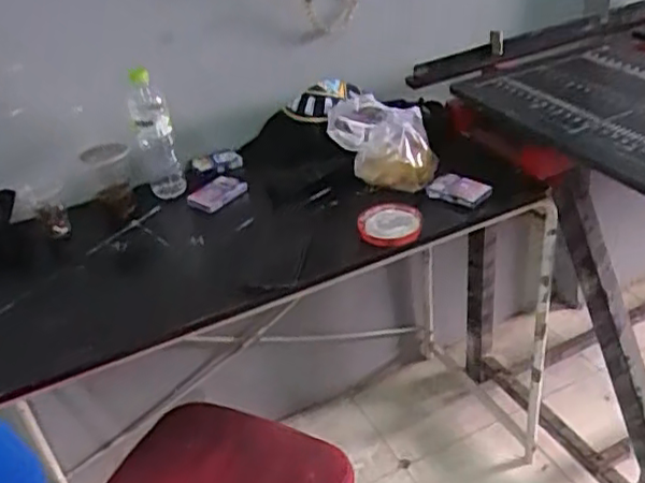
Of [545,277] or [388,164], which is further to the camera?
[545,277]

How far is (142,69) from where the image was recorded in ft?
4.096

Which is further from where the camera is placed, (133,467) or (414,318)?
(414,318)

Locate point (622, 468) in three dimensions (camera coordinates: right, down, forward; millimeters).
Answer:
(664, 502, 1546)

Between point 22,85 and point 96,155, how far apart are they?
185mm

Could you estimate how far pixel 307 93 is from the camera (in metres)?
1.413

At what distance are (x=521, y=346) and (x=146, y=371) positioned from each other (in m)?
1.199

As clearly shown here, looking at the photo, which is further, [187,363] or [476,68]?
[187,363]

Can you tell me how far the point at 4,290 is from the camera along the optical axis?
4.086ft

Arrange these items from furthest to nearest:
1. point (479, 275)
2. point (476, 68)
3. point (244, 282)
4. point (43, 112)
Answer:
point (479, 275), point (476, 68), point (43, 112), point (244, 282)

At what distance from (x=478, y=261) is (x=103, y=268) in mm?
884

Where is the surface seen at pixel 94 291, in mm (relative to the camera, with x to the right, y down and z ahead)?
(-404, 89, 1243)

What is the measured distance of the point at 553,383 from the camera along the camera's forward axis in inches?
79.53

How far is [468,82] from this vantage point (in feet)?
4.739

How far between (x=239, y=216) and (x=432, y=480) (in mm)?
904

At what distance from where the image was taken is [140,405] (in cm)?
179.3

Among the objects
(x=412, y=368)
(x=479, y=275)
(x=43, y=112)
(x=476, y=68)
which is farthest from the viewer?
(x=412, y=368)

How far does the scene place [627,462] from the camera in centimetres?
154.3

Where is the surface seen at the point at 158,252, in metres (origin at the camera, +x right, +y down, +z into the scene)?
(-0.289, 0.020, 1.239)

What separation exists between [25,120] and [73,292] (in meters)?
0.332

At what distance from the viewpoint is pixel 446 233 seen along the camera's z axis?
3.850 ft

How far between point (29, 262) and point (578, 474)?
4.248ft

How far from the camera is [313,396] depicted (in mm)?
2160
